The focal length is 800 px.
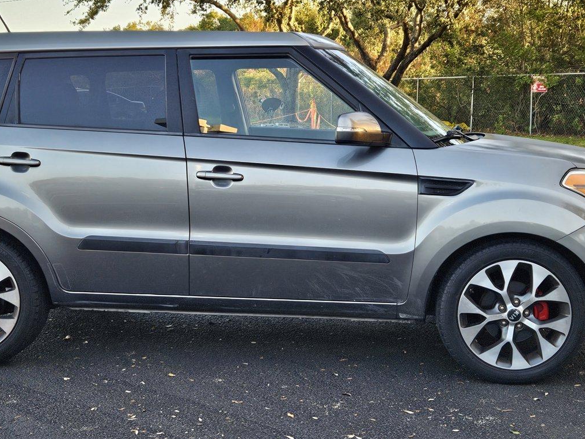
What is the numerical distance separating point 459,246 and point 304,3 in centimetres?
2238

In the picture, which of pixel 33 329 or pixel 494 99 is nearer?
pixel 33 329

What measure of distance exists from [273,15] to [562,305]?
75.0 ft

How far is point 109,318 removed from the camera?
554cm

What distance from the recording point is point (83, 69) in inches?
178

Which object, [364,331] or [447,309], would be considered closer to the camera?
[447,309]

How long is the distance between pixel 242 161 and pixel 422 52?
23958 mm

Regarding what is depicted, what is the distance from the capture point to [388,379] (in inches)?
172

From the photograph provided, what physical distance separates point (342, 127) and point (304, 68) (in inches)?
19.0

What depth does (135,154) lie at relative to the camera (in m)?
4.36

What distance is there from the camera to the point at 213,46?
447 cm

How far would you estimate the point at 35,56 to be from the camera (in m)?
4.54

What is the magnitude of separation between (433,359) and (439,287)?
0.58m

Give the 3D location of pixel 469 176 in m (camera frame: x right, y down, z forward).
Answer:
(0.93, -0.23, 4.22)

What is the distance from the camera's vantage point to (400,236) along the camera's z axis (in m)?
4.25

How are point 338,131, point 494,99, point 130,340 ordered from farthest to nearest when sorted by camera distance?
1. point 494,99
2. point 130,340
3. point 338,131

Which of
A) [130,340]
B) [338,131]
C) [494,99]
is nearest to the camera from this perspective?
[338,131]

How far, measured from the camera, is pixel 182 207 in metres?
4.33

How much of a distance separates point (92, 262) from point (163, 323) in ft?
3.68

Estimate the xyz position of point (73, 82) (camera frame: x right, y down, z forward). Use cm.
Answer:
(-125, -78, 452)

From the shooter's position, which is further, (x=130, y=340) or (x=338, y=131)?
(x=130, y=340)

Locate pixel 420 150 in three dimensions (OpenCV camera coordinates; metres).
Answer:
(0.68, -0.37, 4.26)

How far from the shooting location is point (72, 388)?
13.8ft
